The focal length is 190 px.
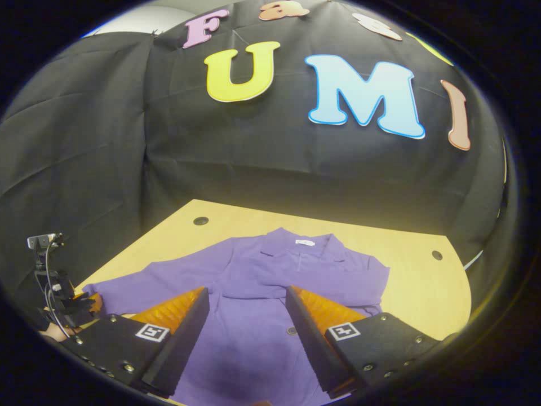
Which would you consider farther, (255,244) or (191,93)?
(191,93)

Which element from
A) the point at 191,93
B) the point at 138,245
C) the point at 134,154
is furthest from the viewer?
the point at 134,154

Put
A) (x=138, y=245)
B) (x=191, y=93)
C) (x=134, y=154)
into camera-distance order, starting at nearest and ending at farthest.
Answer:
(x=138, y=245) → (x=191, y=93) → (x=134, y=154)

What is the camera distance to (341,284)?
0.347 meters

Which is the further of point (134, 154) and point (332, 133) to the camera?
point (134, 154)

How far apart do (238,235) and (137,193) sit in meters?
0.783

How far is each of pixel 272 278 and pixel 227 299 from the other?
0.375 ft

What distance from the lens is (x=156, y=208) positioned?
3.092 feet

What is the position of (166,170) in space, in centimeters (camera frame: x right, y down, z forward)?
(-51.3, -18.9, 78.3)

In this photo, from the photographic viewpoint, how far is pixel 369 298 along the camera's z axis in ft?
0.942

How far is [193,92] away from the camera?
564mm

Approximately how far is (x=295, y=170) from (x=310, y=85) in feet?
1.091

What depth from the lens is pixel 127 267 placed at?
35.4 cm

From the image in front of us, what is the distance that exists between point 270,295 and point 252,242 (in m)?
0.198

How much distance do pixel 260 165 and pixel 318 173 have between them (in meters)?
0.204

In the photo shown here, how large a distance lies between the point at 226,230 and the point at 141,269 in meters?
0.304

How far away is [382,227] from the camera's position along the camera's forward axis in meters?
0.575

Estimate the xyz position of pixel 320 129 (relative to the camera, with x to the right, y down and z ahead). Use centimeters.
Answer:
(16.0, -25.3, 50.3)

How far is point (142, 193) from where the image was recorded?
922 mm

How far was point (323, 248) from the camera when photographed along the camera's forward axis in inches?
18.55

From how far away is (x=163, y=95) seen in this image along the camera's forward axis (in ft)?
1.955

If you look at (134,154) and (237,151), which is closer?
(237,151)

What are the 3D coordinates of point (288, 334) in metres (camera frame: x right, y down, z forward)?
(0.040, 0.249, 0.228)
